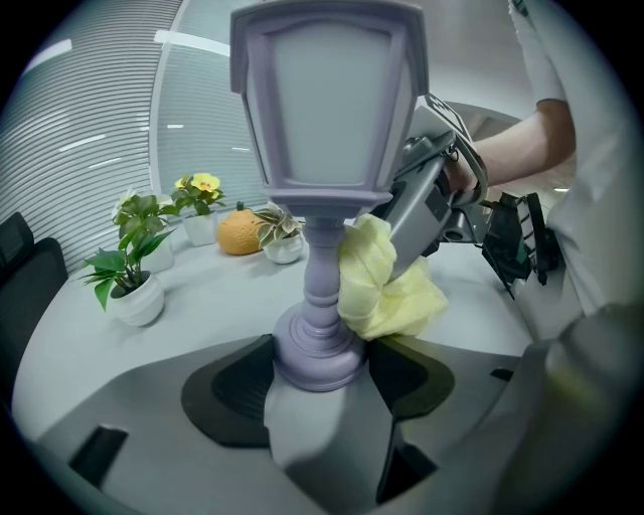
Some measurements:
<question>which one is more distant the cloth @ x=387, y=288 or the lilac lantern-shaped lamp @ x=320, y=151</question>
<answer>the cloth</answer>
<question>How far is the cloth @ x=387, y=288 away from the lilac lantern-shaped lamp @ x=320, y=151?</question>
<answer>8.3 cm</answer>
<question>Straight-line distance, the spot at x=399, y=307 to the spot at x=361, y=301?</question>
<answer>3.5 cm</answer>
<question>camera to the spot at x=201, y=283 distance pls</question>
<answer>17.5 cm</answer>
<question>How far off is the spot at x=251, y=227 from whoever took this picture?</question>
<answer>23.9 cm</answer>
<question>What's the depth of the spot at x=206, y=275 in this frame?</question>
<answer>19.2 cm</answer>
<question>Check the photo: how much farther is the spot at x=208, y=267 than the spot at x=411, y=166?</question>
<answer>10.9 cm</answer>
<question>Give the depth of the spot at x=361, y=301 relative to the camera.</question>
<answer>6.8 cm</answer>
